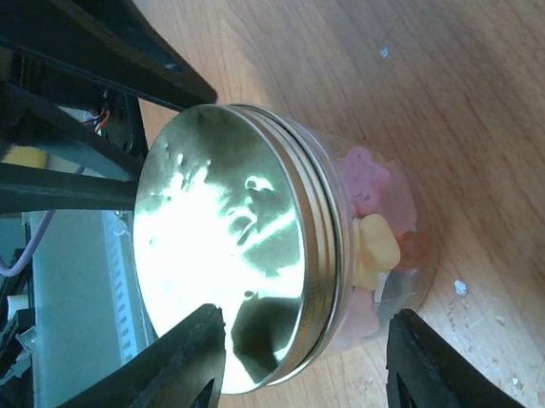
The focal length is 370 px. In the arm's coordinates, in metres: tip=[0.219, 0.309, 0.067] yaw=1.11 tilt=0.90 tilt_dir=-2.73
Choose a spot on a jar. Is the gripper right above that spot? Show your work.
Jar: pixel (280, 223)
Where the gripper would land: (309, 328)
Offset right in the image ≈ 0.002 m
Offset up in the image ≈ 0.027 m
Image right, in the arm's axes = (cos(yaw), sin(yaw)) = (cos(1.11), sin(1.11)) = (0.445, 0.896)
Image up, in the arm's axes = (-sin(yaw), cos(yaw)) = (-0.896, 0.445)
Move = offset right * image right + offset up * image up = 0.002 * (0.445, 0.896) + 0.027 * (-0.896, 0.445) = (-0.023, 0.014) m
Goal = tip + move = (0.219, 0.309) + (-0.023, 0.014) = (0.196, 0.323) m
Distance to move = sqrt((-0.023)^2 + 0.014^2) = 0.027 m
Lined up (within 0.02 m)? 0.027 >= 0.02, so no
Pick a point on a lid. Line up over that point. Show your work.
Lid: pixel (233, 232)
Where the gripper would land: (309, 328)
Offset right in the image ≈ -0.013 m
Offset up in the image ≈ 0.025 m
Image right, in the arm's axes = (cos(yaw), sin(yaw)) = (cos(1.11), sin(1.11)) = (0.445, 0.896)
Image up, in the arm's axes = (-sin(yaw), cos(yaw)) = (-0.896, 0.445)
Move = offset right * image right + offset up * image up = -0.013 * (0.445, 0.896) + 0.025 * (-0.896, 0.445) = (-0.028, -0.001) m
Goal = tip + move = (0.219, 0.309) + (-0.028, -0.001) = (0.191, 0.308) m
Distance to move = sqrt((-0.028)^2 + (-0.001)^2) = 0.028 m
Lined up already (within 0.02 m)? 0.028 >= 0.02, so no
